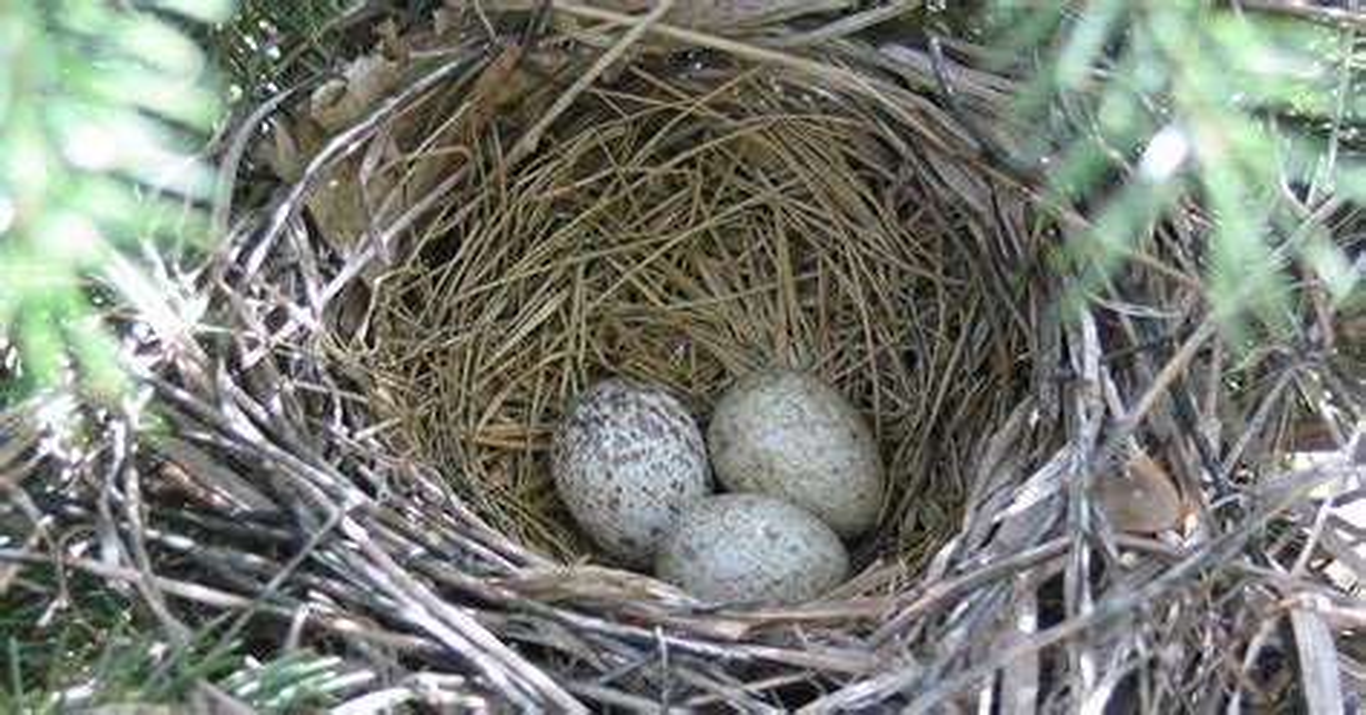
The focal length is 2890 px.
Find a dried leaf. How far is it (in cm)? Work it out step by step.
Position in the image: (1139, 497)
Edges: (1096, 482), (1185, 511)
Span in pixels = sqrt((1185 - 1096)**2 + (511 - 482)**2) = 94 px
Physical span ~ 1.0 cm
Depth = focal length * physical span / span in pixels = 2890 * 1.0 / 94 = 30.7 cm
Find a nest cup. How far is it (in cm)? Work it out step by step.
Position in the image: (693, 283)
Edges: (376, 295), (987, 278)
Span in pixels = sqrt((987 - 376)**2 + (295 - 278)**2) = 611 px
Physical span ~ 8.3 cm
Depth = focal length * physical span / span in pixels = 2890 * 8.3 / 611 = 39.3 cm
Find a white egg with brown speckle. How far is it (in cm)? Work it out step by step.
Position in the image: (750, 552)
Edges: (661, 546), (848, 557)
Span in pixels = sqrt((848 - 661)**2 + (557 - 546)**2) = 187 px
Physical span ~ 2.3 cm
Depth = focal length * physical span / span in pixels = 2890 * 2.3 / 187 = 35.5 cm
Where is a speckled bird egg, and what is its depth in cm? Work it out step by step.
Position in the image: (629, 465)
Edges: (618, 379), (641, 563)
Span in pixels = sqrt((641 - 618)**2 + (563 - 379)**2) = 185 px
Physical span ~ 2.4 cm
Depth = focal length * physical span / span in pixels = 2890 * 2.4 / 185 = 37.5 cm
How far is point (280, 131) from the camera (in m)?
0.354
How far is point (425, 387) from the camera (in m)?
0.379
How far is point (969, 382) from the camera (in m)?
0.375
